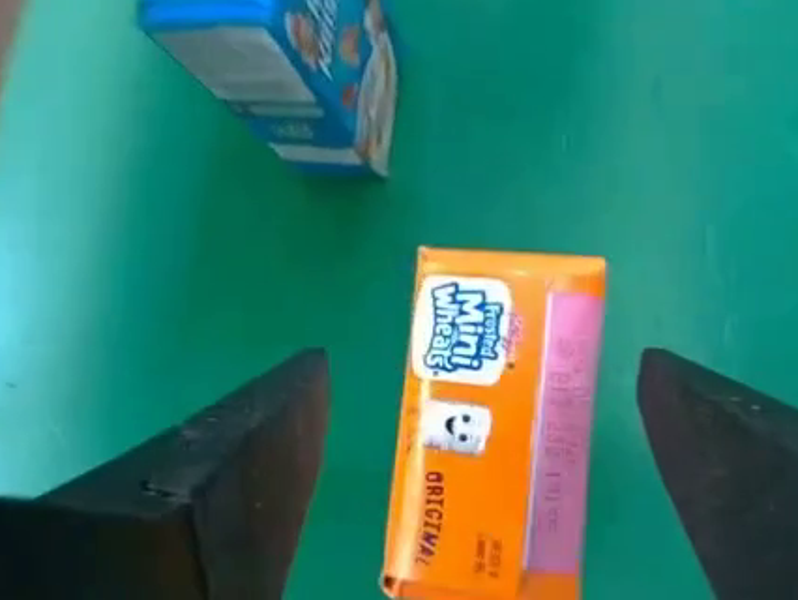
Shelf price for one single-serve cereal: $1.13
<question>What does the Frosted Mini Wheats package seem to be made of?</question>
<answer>Thin cardboard</answer>
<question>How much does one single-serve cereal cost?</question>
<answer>$1.13</answer>
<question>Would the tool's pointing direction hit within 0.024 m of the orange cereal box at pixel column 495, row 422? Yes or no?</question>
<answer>yes</answer>
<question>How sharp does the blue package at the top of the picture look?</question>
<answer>Somewhat blurry</answer>
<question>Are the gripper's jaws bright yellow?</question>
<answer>No, they are dark, nearly black.</answer>
